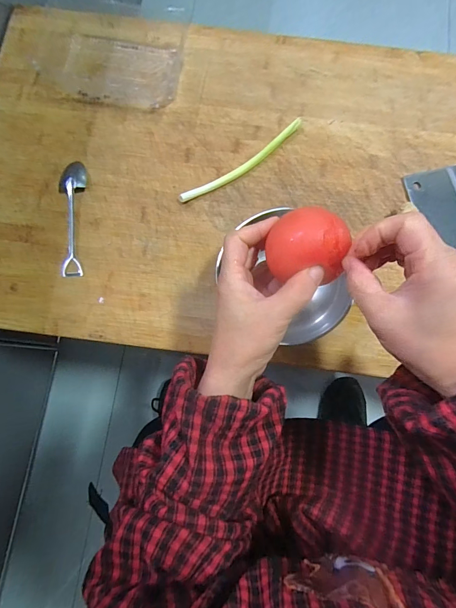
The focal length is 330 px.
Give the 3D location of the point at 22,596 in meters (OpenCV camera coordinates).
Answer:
(-0.461, 0.657, 0.741)

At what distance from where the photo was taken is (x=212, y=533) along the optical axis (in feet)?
0.813

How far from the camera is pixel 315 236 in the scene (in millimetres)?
239

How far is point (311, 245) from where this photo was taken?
0.789ft

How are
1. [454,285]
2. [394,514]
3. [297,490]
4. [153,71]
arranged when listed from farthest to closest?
[153,71] > [297,490] > [394,514] > [454,285]

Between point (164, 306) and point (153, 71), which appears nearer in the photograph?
point (164, 306)

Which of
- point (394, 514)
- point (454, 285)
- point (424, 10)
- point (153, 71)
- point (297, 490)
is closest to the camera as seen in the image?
point (454, 285)

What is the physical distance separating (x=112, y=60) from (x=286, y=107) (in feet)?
0.820

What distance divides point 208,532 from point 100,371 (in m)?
0.636

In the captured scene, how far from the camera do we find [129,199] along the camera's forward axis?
1.388ft

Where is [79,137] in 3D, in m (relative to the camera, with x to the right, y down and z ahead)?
(-0.196, -0.220, 0.441)

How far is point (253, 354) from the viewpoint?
0.247 m

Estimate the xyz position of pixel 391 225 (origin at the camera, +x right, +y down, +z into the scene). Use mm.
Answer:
(105, -50, 213)

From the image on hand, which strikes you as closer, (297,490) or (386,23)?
(297,490)

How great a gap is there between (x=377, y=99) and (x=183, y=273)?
0.358m

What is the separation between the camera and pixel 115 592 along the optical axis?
225 millimetres

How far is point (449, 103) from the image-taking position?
1.500ft

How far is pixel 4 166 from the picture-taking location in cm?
42.8

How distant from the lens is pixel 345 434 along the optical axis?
1.314ft

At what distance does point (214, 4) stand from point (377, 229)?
1.303 metres

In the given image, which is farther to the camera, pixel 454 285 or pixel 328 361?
pixel 328 361

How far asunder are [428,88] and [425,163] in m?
0.120
